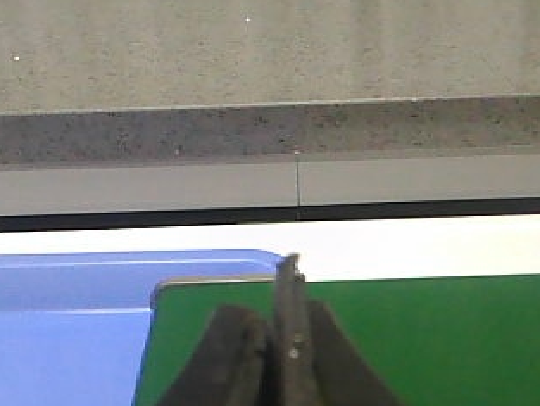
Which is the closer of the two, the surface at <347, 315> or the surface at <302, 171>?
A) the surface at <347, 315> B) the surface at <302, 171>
A

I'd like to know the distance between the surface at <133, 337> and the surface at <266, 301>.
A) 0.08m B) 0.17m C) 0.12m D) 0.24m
C

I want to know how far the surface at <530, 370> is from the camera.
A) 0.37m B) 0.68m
A

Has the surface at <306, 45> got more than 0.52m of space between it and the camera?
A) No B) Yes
B

